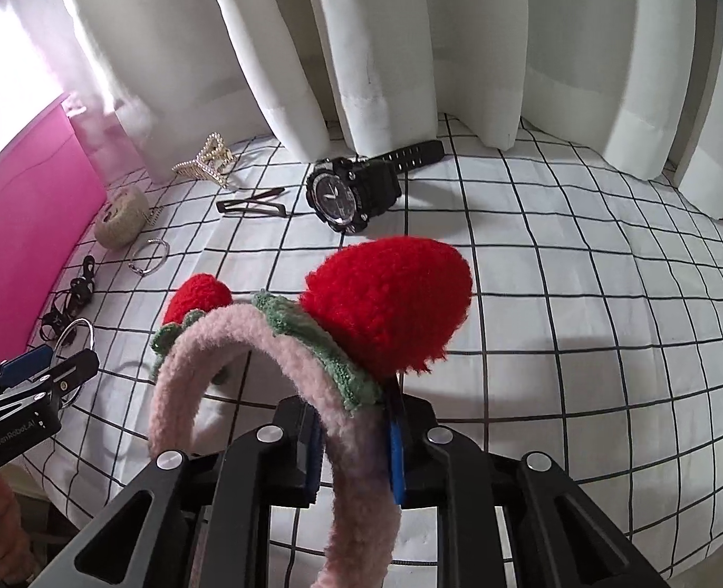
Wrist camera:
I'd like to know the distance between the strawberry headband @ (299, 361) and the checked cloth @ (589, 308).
0.189 m

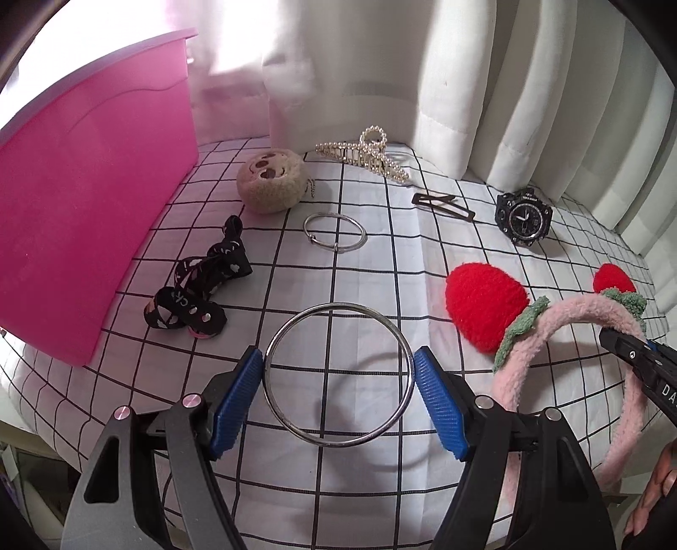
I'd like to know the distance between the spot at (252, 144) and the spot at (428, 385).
0.363 m

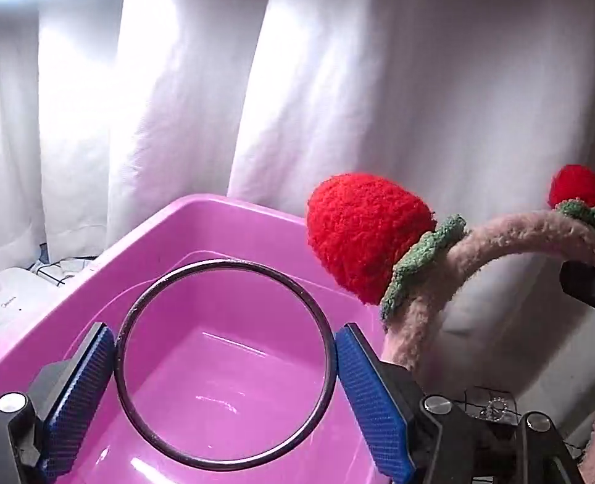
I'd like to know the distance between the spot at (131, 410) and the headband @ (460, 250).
0.132 m

